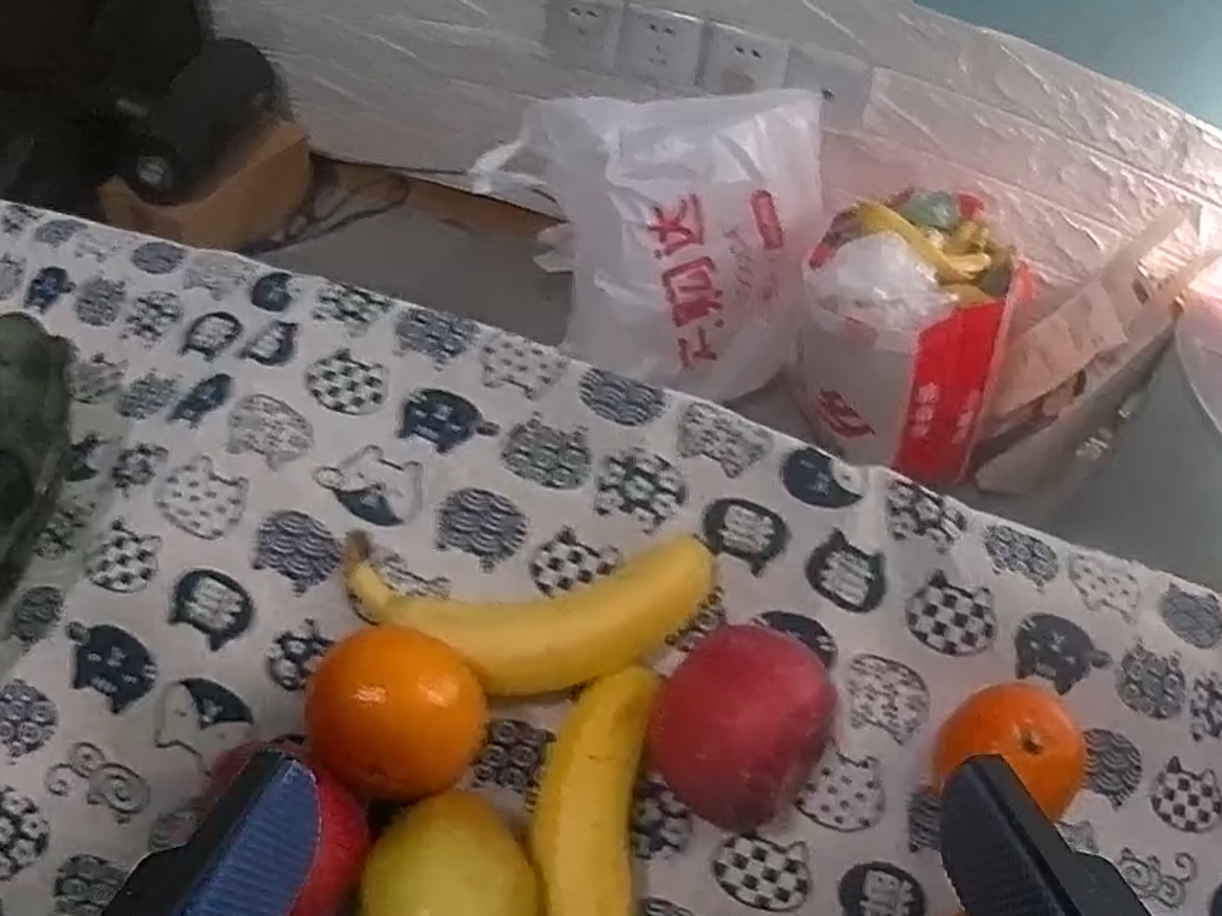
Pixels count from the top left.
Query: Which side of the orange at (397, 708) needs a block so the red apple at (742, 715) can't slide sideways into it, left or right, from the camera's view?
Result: Right
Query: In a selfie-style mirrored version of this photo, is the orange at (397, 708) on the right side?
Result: Yes
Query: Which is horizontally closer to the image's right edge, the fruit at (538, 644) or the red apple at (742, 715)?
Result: The red apple
